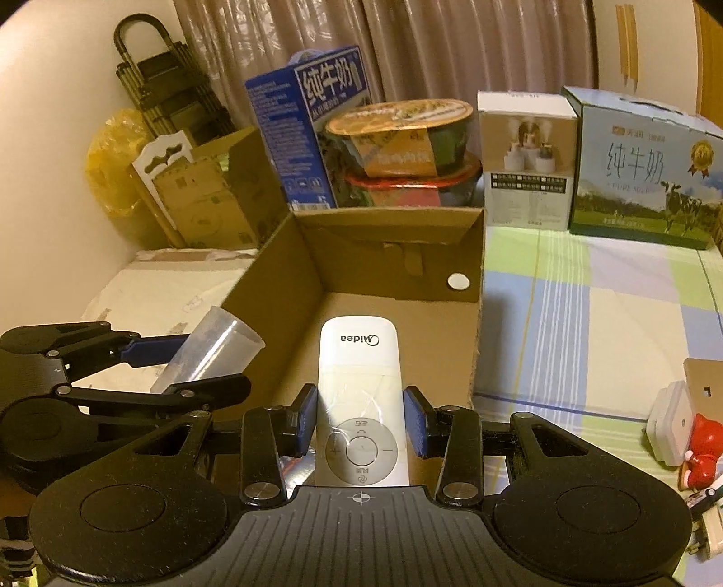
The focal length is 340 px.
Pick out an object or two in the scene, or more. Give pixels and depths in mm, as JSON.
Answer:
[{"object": "white remote control", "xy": [359, 398], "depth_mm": 137}]

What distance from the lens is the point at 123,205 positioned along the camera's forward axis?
1156 mm

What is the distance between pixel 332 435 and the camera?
12.7cm

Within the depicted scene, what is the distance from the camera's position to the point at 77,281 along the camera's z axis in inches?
45.03

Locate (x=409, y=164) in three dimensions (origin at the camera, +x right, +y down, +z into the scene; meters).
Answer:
(0.064, -0.197, 0.418)

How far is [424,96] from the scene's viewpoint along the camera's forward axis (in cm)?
117.4

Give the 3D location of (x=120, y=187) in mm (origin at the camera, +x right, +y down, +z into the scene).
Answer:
(-1017, -530, 1096)

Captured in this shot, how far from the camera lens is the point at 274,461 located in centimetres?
6.9

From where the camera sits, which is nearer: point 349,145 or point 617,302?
point 617,302

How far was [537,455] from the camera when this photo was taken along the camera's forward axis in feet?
0.21

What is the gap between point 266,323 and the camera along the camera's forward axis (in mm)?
343

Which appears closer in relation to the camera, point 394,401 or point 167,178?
point 394,401

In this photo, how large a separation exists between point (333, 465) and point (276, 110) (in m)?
0.47

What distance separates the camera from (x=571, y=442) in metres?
0.07

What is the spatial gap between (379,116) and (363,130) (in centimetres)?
5.1

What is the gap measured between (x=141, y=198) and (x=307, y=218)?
1254 mm

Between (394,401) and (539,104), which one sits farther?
(539,104)

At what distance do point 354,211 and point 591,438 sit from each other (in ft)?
1.07
